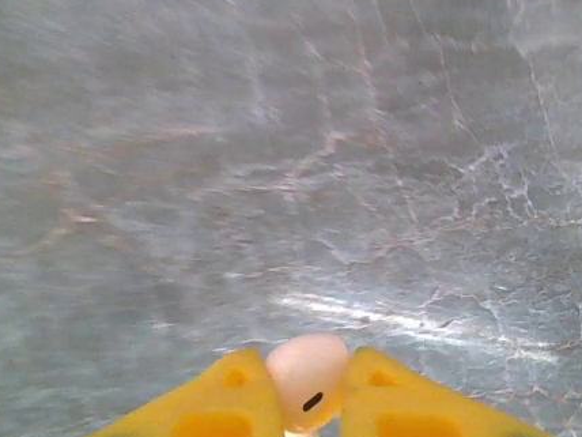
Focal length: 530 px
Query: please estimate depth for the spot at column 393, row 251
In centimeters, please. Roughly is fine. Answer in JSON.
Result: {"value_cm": 17}
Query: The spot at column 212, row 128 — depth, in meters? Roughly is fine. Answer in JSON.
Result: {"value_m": 0.17}
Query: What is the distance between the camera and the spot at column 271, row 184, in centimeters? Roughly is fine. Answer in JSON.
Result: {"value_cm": 17}
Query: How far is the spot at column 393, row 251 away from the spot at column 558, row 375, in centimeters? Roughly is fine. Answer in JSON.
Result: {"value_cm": 6}
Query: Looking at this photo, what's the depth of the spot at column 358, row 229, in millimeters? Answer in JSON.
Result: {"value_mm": 170}
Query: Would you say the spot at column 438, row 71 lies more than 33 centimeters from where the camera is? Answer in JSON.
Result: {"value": false}
